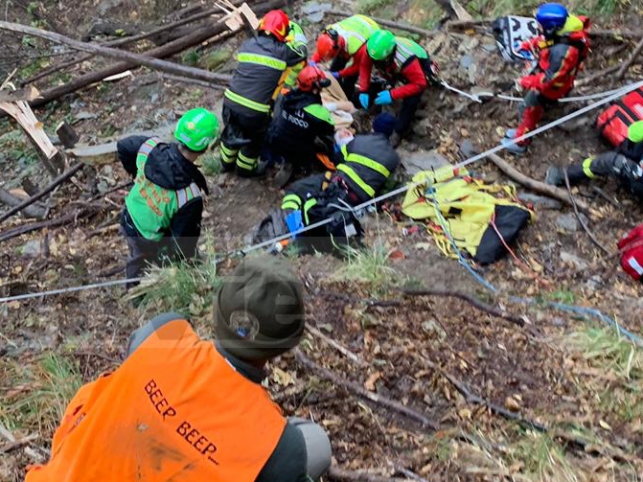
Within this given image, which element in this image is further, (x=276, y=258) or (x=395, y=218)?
(x=395, y=218)

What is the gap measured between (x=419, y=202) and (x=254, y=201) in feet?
5.03

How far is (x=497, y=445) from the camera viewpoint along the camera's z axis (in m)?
3.93

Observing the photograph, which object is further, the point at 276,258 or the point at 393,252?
the point at 393,252

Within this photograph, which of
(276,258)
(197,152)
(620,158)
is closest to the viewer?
(276,258)

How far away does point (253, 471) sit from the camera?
306 cm

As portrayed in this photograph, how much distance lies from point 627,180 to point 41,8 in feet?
29.9

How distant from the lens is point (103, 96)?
1038cm

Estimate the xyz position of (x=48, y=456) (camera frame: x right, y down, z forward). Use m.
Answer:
(-1.07, 0.84, 3.57)

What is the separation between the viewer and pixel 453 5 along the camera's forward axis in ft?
29.6

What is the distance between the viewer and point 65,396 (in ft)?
13.2

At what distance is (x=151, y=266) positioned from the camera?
19.6ft

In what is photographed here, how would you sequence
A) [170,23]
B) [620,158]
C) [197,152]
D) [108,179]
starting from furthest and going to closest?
[170,23]
[108,179]
[620,158]
[197,152]

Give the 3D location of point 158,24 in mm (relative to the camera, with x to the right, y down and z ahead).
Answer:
(-2133, -2842, 11513)

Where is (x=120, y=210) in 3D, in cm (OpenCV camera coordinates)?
(-176, -27, 781)

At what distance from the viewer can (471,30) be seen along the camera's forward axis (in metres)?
8.79

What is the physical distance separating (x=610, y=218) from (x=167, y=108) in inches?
187

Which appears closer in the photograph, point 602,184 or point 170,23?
point 602,184

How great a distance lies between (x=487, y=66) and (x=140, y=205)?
4.01 metres

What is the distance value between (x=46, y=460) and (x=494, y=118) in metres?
5.63

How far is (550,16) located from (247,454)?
17.4 ft

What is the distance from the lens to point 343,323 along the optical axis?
5.02 metres

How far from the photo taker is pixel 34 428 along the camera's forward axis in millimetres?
3807
